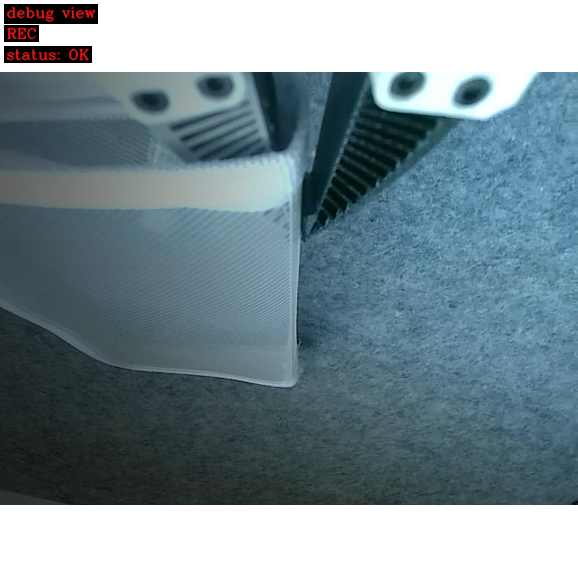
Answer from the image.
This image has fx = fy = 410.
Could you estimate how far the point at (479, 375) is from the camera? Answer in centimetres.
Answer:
30.4
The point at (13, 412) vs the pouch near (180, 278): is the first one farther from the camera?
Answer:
yes
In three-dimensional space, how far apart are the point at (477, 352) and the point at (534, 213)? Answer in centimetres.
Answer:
10.6
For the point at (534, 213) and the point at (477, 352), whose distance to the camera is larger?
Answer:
point at (477, 352)
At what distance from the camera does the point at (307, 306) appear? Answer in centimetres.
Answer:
26.3
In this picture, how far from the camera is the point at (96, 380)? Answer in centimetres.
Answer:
29.4
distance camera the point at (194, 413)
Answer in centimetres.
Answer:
31.7
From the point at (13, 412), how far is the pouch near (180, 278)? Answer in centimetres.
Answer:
20.1
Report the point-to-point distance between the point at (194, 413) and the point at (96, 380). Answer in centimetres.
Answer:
7.5
